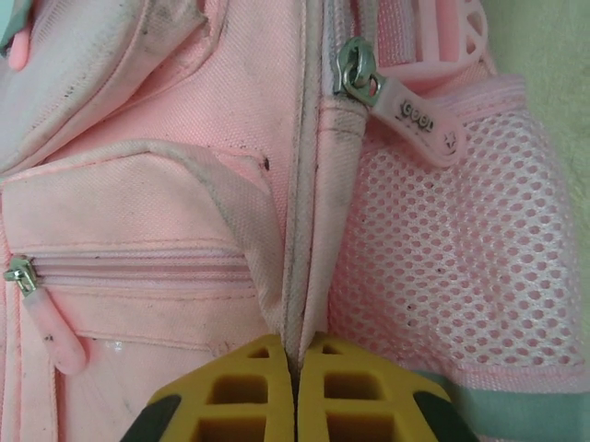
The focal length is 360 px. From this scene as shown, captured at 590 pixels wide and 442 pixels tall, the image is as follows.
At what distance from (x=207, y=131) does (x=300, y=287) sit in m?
0.049

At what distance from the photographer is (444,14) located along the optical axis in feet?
0.323

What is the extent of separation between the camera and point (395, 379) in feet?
0.220

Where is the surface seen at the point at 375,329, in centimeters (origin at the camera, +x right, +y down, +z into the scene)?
(2.2, 2.8, 9.1)

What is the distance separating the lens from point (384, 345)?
90 millimetres

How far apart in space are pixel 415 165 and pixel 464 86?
0.087 feet

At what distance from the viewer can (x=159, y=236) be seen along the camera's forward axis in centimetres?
9.8

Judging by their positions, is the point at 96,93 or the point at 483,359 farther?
the point at 96,93

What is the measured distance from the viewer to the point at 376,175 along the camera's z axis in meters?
0.097

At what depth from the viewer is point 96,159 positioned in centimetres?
10.2

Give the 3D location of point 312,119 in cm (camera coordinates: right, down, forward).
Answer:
(0.5, -2.2, 8.0)

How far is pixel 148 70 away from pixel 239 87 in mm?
29

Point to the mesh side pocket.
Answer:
(452, 257)

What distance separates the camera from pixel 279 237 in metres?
0.086

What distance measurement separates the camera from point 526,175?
86 mm

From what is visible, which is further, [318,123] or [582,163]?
[582,163]

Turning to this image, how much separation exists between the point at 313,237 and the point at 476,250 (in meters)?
0.042
